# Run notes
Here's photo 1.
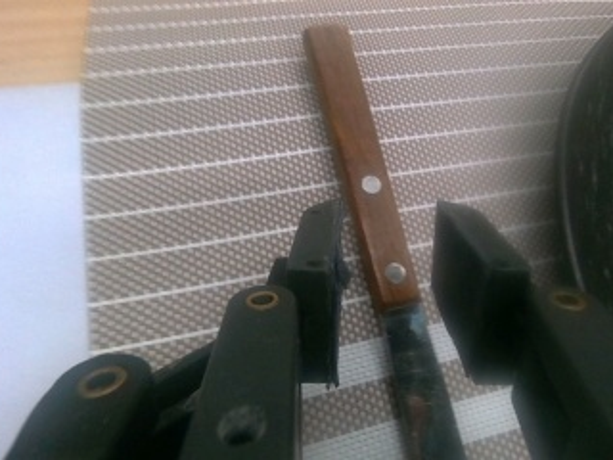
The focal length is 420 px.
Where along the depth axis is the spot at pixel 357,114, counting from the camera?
About 5.3 inches.
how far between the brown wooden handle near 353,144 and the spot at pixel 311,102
About 1.0 inches.
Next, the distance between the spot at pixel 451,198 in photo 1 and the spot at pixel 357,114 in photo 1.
About 1.6 inches.
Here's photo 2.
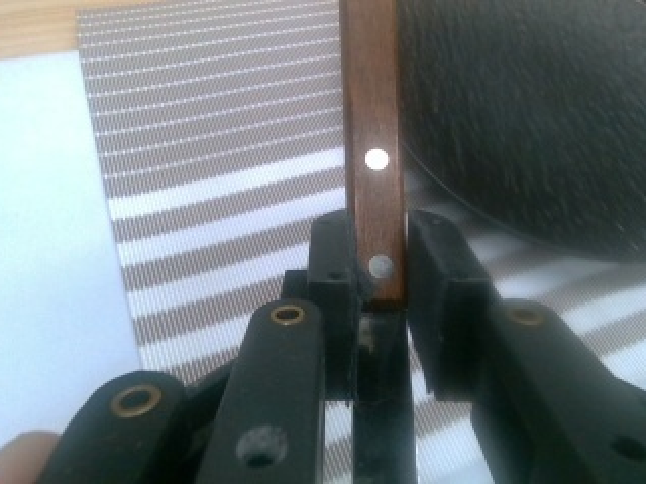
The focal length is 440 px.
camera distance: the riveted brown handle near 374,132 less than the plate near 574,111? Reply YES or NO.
YES.
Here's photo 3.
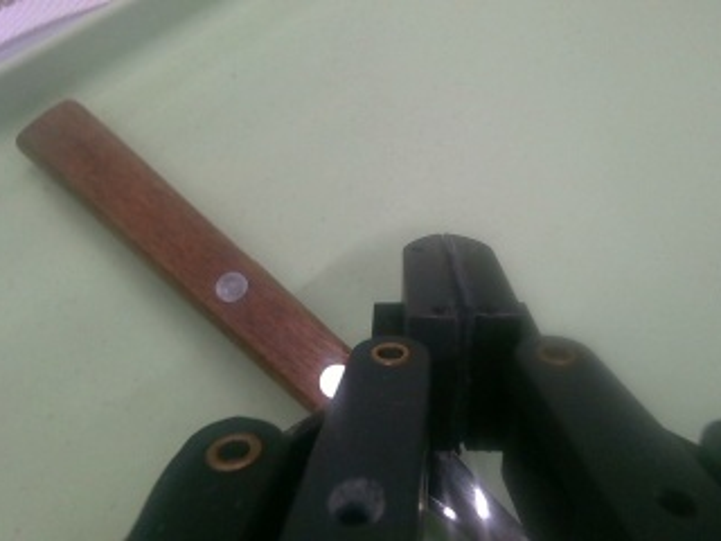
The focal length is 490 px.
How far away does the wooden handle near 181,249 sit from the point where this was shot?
About 4.2 inches.
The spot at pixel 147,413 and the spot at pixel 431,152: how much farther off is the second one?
About 1.1 inches.
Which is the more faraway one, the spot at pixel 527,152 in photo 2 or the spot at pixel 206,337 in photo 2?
The spot at pixel 527,152 in photo 2.
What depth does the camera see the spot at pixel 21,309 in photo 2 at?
About 6.5 inches.
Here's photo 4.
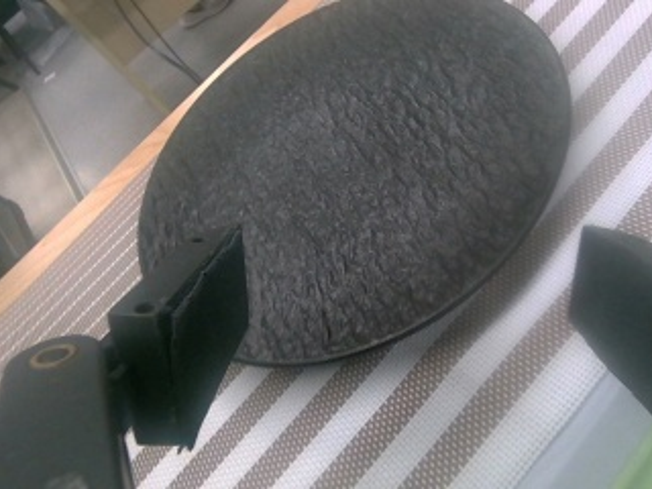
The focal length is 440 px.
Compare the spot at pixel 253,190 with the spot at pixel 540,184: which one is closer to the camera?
The spot at pixel 540,184.
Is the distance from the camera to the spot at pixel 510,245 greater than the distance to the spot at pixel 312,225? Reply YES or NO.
NO.
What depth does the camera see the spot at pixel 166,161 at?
About 9.8 inches.
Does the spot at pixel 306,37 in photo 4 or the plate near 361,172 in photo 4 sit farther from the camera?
The spot at pixel 306,37 in photo 4.
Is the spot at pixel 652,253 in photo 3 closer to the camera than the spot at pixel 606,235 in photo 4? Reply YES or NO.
NO.
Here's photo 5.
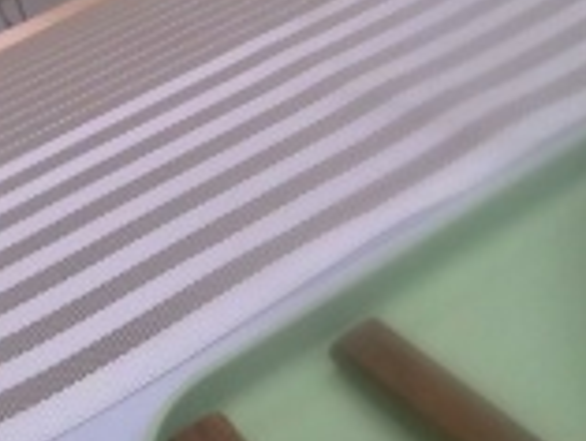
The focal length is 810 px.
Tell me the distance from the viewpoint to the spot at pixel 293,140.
About 12.0 inches.
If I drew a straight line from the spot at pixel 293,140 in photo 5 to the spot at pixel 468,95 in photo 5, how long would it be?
About 2.5 inches.
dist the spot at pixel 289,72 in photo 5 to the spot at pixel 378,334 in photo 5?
About 6.5 inches.
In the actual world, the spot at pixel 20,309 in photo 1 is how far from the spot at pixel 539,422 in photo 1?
About 4.9 inches.
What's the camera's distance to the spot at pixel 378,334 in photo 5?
About 8.2 inches.
